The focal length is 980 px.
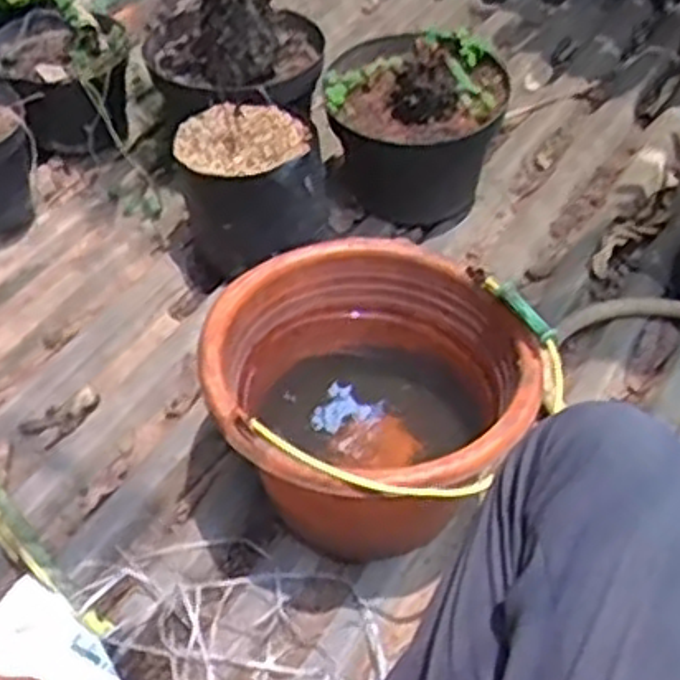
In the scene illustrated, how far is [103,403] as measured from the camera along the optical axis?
103.2 cm

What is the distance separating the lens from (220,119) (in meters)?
1.08

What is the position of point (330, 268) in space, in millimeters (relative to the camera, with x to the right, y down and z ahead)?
(-8, -67, 922)

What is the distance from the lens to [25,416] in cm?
102.1

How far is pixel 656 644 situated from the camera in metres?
0.49

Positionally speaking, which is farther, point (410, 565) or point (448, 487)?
point (410, 565)

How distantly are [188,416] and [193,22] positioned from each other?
49.6 centimetres

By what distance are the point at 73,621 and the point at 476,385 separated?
40.6 cm

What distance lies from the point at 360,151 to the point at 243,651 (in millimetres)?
607

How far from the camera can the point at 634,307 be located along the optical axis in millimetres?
1116

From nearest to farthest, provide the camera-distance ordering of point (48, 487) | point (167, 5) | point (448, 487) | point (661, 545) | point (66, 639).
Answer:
1. point (661, 545)
2. point (448, 487)
3. point (66, 639)
4. point (48, 487)
5. point (167, 5)

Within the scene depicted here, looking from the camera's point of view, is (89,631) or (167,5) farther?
(167,5)

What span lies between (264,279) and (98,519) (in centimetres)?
27.2

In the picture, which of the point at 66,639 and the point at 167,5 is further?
the point at 167,5

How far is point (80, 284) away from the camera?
45.25 inches

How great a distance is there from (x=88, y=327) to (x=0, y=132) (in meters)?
0.26

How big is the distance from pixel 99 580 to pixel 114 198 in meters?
0.56

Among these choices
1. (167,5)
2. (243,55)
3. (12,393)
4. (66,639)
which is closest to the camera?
(66,639)

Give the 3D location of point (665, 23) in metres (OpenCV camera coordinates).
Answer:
(0.532, -0.515, 1.607)

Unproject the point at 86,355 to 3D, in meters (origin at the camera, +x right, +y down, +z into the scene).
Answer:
(-0.276, 0.018, 1.086)

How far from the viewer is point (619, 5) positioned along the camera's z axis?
1.60 metres

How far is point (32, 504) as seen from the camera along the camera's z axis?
36.25 inches

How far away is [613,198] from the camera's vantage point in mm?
1285
